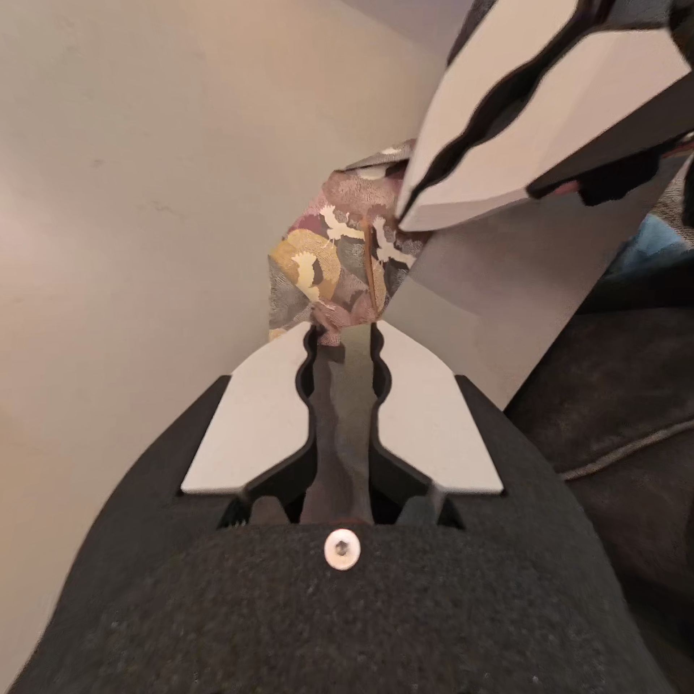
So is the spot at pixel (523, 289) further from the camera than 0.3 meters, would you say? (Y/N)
N
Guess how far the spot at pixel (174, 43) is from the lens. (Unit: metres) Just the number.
0.199
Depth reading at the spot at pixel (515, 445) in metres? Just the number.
0.071
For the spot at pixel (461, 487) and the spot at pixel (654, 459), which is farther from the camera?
spot at pixel (654, 459)
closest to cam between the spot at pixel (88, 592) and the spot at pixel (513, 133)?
spot at pixel (88, 592)
